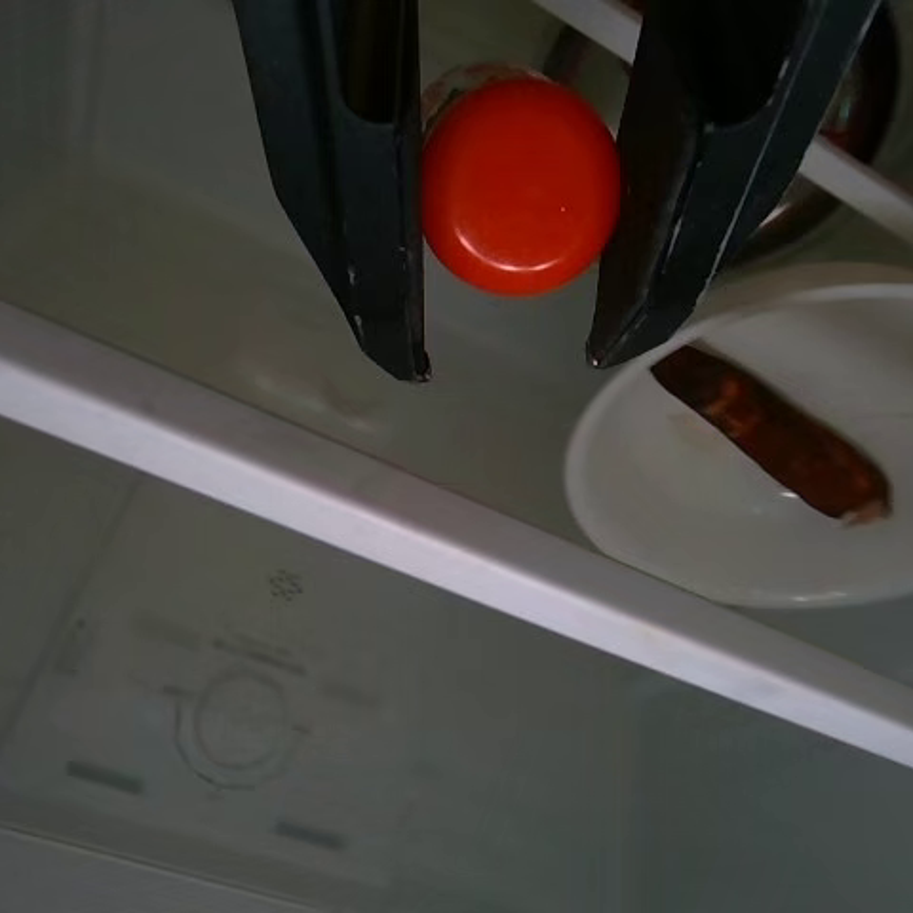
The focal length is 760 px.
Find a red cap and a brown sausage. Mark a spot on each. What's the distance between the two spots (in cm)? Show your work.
Red cap: pixel (518, 185), depth: about 8.1 cm
Brown sausage: pixel (771, 434), depth: about 26.1 cm
Difference across the image: about 10.9 cm
Depth difference = 26.1 - 8.1 = 18.0 cm
Total distance = sqrt(difference across the image^2 + depth difference^2) = sqrt(10.9^2 + 18.0^2) = 21.0 cm
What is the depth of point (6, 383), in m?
0.121
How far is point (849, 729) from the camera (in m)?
0.167
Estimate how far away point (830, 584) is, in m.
0.275
